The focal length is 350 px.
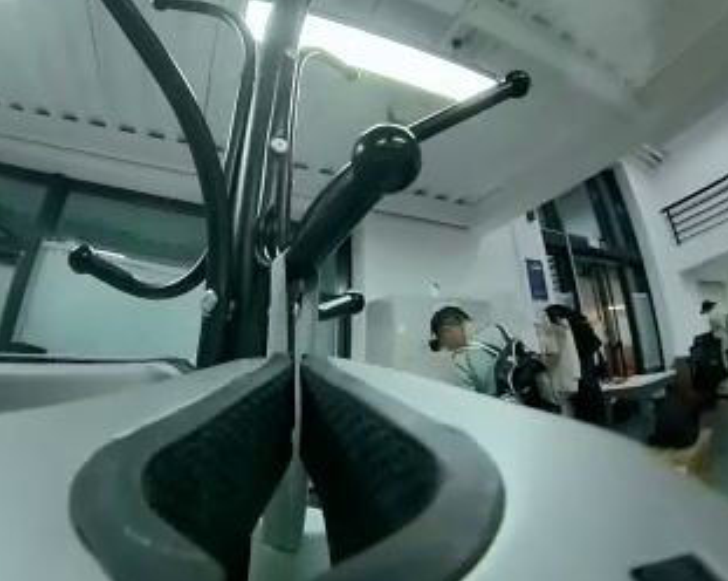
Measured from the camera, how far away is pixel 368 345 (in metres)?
2.816

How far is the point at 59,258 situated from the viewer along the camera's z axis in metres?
2.224

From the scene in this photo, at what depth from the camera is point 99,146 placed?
6.902 feet

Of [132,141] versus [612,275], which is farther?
[612,275]

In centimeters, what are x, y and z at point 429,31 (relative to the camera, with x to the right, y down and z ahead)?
(39.6, -128.5, 150.6)

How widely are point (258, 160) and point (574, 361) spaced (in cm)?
408.3

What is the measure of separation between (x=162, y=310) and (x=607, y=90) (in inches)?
134.73

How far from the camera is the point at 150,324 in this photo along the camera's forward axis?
2529 millimetres

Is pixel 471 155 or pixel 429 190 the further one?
pixel 429 190

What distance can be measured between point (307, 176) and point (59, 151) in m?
2.107

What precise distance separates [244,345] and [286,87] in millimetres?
177

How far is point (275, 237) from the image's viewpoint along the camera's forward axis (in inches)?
7.38

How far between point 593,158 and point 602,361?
248.7 cm

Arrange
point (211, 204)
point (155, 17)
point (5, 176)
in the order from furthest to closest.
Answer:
point (5, 176)
point (155, 17)
point (211, 204)

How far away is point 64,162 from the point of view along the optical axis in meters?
2.075

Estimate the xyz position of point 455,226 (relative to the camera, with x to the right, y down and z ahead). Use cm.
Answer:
(93.7, -62.1, 359.7)

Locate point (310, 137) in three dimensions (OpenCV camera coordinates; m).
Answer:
(-0.372, -1.098, 2.372)

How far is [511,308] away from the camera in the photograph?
322.6 cm

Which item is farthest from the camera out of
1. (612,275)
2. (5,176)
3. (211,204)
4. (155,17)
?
(612,275)

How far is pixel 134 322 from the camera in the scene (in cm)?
246.6

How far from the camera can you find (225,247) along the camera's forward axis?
176 mm

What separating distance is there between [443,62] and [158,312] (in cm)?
263.0

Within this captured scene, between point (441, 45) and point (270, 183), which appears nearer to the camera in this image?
point (270, 183)
